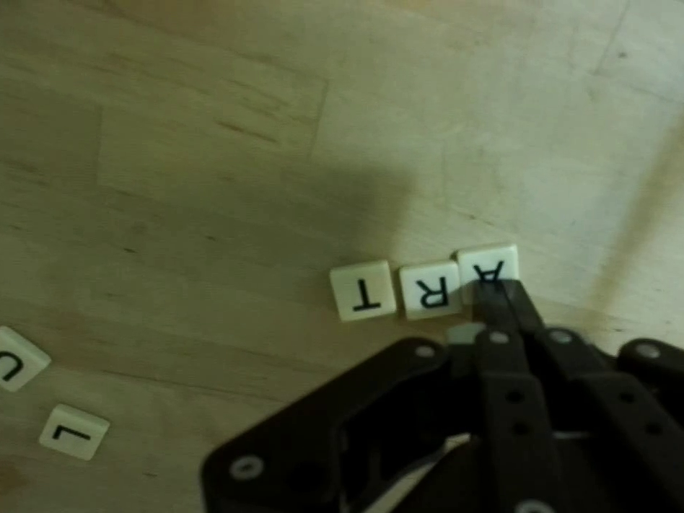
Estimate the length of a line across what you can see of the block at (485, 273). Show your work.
Physical span ≈ 1.9 cm
Endpoints: (460, 277), (518, 269)
Span in the image = √((518 - 460)² + (277 - 269)²) = 59 px
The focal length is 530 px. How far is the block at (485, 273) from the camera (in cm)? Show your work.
Depth = focal length × physical span / span in the image = 530 × 1.9 / 59 = 17.1 cm
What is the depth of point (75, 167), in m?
0.148
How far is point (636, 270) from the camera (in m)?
0.175
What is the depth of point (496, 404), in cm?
9.4
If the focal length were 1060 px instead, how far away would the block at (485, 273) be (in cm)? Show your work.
Depth = focal length × physical span / span in the image = 1060 × 1.9 / 59 = 34.1 cm
